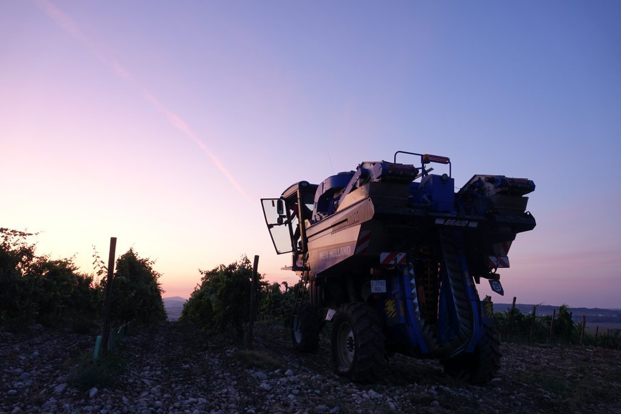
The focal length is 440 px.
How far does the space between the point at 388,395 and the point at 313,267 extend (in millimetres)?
4130

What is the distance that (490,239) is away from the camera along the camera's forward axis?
8727mm

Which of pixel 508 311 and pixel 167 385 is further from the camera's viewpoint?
pixel 508 311

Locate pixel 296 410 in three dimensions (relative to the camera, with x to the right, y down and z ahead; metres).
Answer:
(-0.20, 2.86, 6.25)

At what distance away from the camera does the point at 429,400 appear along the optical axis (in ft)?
22.2

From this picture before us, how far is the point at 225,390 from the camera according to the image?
7500 mm

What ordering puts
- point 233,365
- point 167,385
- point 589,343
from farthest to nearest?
point 589,343 → point 233,365 → point 167,385

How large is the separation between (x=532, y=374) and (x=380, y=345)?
4.79 m

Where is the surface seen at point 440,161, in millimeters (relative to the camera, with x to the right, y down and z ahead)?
(2708, -947, 9234)

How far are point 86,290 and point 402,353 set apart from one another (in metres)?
15.7

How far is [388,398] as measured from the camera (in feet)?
22.7

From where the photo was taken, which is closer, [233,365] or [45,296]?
[233,365]

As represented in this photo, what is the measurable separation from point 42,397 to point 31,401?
0.16 metres

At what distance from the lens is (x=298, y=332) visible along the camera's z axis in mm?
12664

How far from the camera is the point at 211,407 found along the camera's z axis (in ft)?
21.0

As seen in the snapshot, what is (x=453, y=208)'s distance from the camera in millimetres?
8703

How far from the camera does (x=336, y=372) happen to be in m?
8.90

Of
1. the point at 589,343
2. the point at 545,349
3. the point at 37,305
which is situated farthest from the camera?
the point at 589,343

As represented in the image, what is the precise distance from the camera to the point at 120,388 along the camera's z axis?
731cm

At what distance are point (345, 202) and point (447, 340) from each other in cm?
322

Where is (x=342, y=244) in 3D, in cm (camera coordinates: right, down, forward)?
(65, 75, 883)

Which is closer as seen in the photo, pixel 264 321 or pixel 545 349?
pixel 545 349

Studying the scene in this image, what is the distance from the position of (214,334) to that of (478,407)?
411 inches
